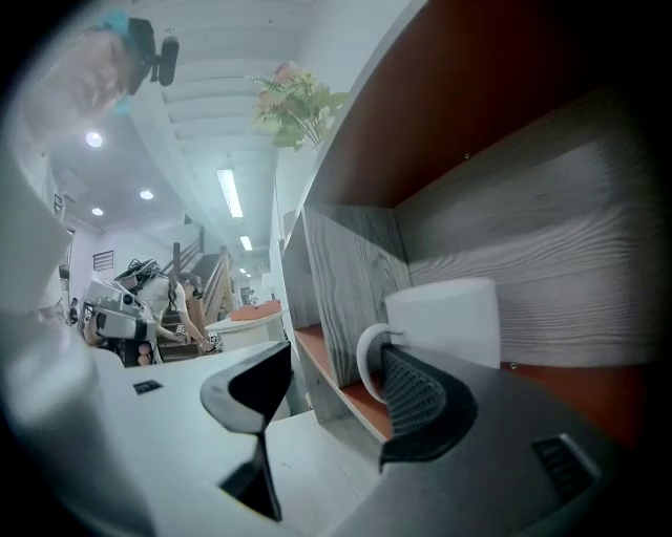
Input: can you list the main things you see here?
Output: mug, shelf, gripper, flowers, people, stairs, ceiling lights
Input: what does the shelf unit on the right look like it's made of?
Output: wood or wood-look board
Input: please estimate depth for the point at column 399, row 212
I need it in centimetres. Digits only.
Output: 22.0
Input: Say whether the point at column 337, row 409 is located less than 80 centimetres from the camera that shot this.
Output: Yes
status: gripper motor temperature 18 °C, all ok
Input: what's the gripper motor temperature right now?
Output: 18 °C
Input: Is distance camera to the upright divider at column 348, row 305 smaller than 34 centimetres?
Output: Yes
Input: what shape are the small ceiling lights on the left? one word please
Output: round
